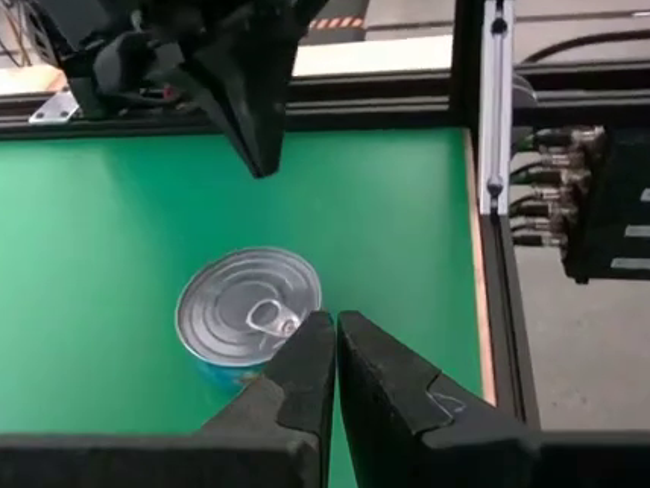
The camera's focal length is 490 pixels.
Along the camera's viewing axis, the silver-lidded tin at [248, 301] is 28.3 cm out.
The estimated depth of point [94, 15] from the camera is 20.4 cm.
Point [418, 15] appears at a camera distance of 255.9 cm.
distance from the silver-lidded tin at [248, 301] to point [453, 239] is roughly 14.6 cm
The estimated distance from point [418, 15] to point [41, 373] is 266.9 cm.
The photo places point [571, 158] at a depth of 46.0 cm.
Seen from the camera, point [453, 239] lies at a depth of 33.8 cm.
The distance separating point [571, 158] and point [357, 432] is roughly 44.7 cm.
